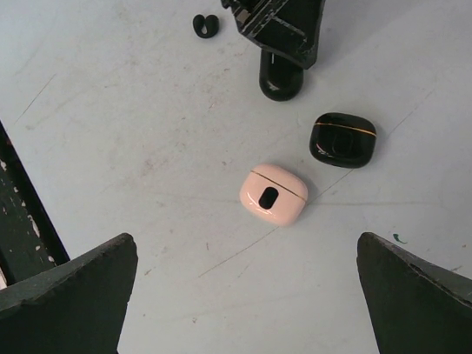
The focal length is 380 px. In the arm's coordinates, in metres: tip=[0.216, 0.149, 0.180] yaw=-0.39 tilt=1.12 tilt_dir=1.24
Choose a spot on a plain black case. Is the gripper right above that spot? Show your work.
Plain black case: at (282, 80)
Going straight down, the gripper lands at: (273, 263)
Gap right in the image ≈ 0.013 m
Gap up in the image ≈ 0.156 m
Image right, in the arm's axes = (cos(yaw), sin(yaw)) = (cos(-0.39), sin(-0.39)) = (0.925, -0.380)
Image up, in the arm's axes = (-sin(yaw), cos(yaw)) = (0.380, 0.925)
Move = gap right × image right + gap up × image up = 0.013 × (0.925, -0.380) + 0.156 × (0.380, 0.925) = (0.071, 0.139) m
Target = tip + move = (0.216, 0.149) + (0.071, 0.139) = (0.287, 0.288) m
Length of the move = √(0.071² + 0.139²) = 0.156 m
Lined up (within 0.02 m)? 0.156 ≥ 0.02, so no
